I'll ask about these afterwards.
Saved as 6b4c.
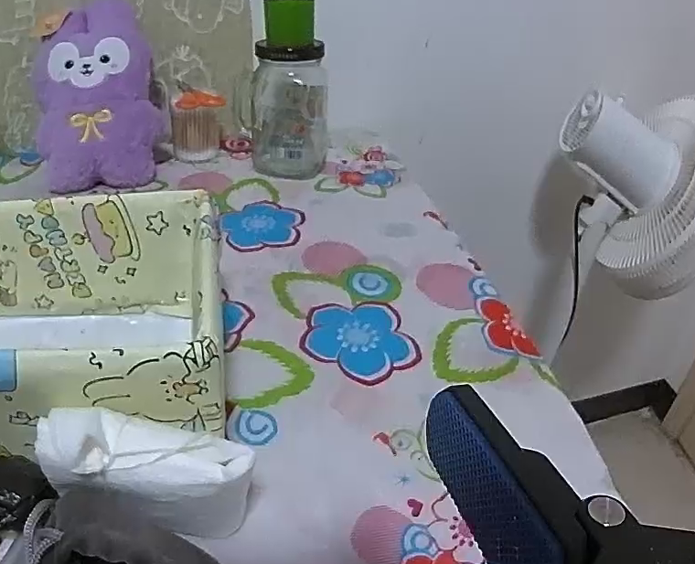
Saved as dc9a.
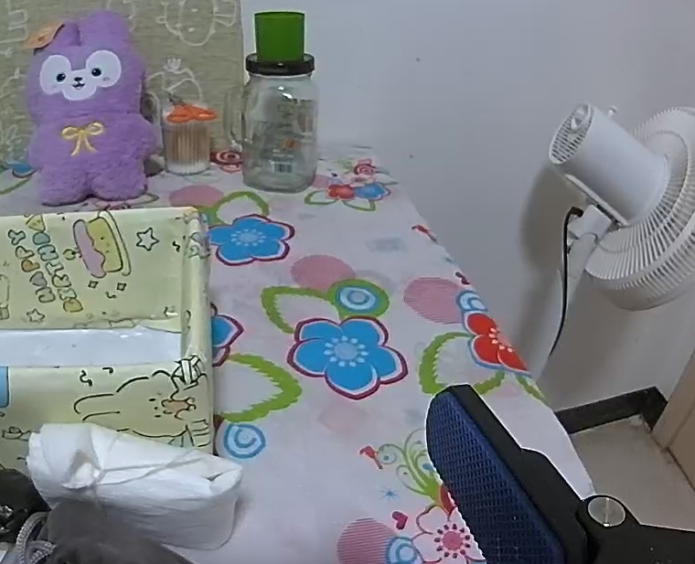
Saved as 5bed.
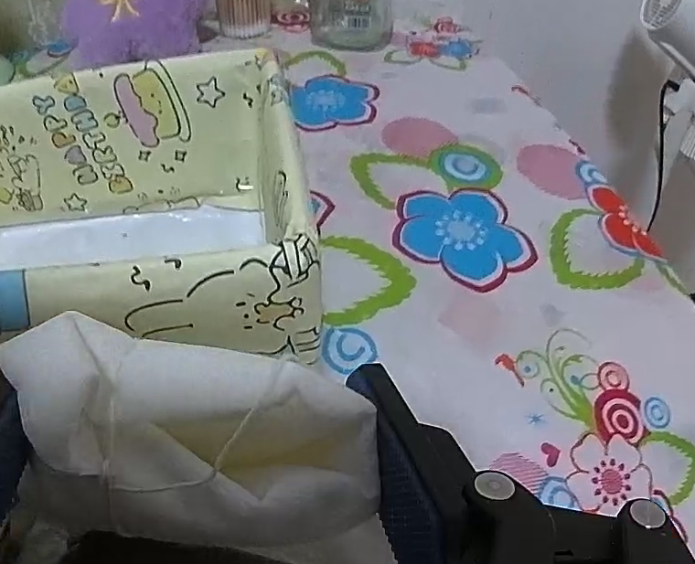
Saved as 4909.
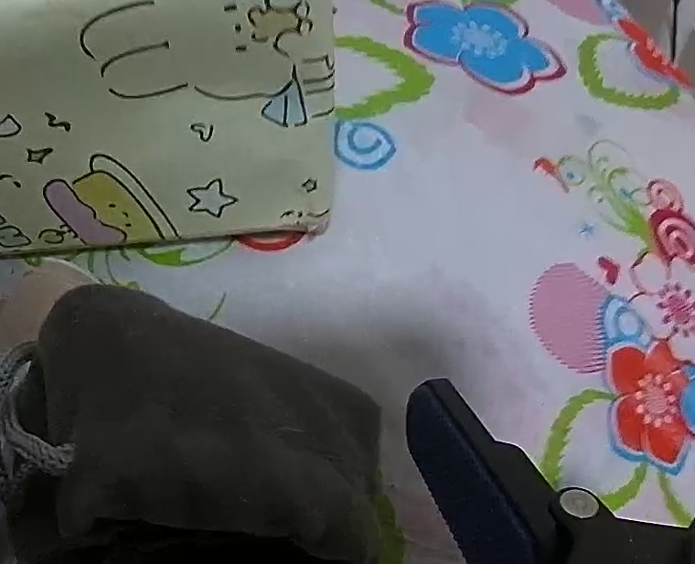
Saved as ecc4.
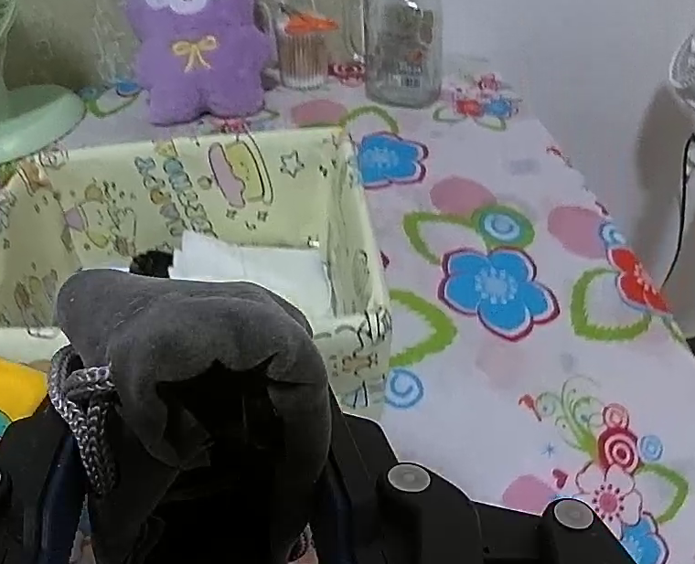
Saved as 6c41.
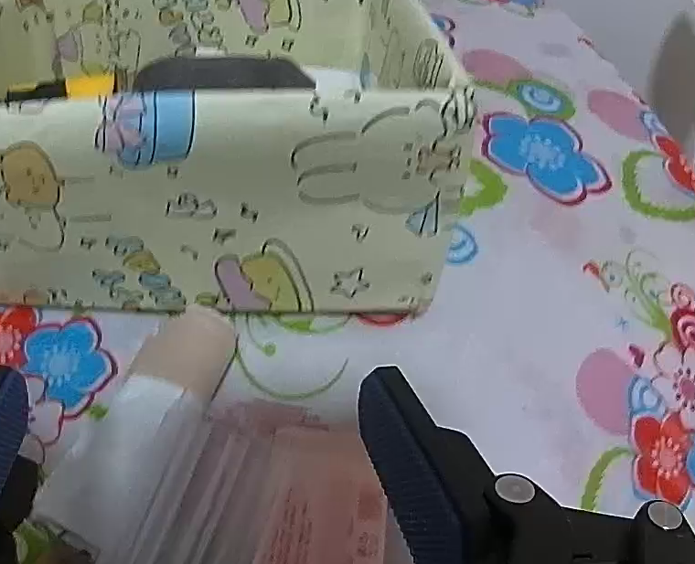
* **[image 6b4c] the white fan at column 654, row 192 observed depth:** 65.7 centimeters
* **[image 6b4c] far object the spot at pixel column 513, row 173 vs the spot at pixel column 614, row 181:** the spot at pixel column 513, row 173
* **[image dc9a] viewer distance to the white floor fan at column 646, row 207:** 66.9 centimeters
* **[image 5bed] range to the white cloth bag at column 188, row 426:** 9.7 centimeters
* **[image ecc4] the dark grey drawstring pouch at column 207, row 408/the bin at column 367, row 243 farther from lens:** the bin
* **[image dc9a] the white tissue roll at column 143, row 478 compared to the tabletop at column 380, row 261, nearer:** the white tissue roll
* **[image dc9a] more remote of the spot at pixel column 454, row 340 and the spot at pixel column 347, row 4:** the spot at pixel column 347, row 4
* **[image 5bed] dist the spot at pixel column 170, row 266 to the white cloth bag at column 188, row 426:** 5.9 centimeters
